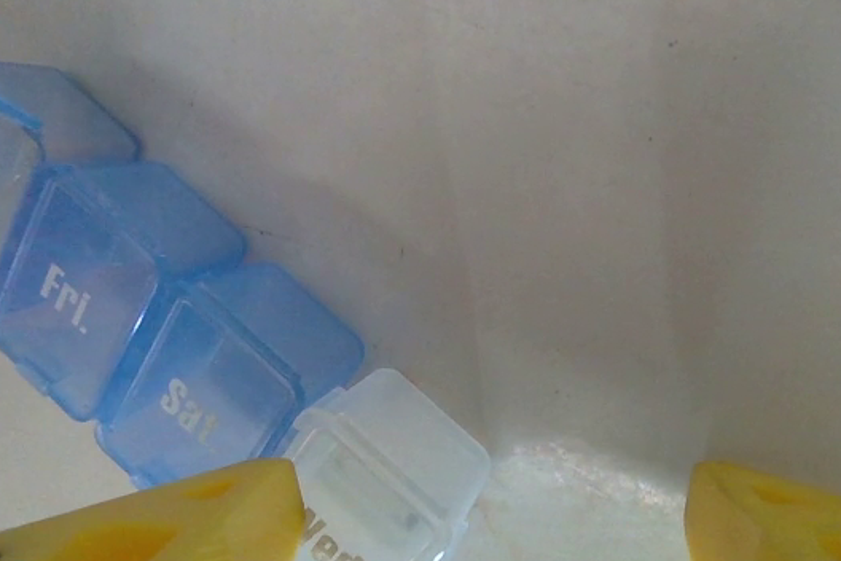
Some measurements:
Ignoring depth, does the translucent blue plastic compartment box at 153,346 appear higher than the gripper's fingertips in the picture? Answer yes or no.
yes
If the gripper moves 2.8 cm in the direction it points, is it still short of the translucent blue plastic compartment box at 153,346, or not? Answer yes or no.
no
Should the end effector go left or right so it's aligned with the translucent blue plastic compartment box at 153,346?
left
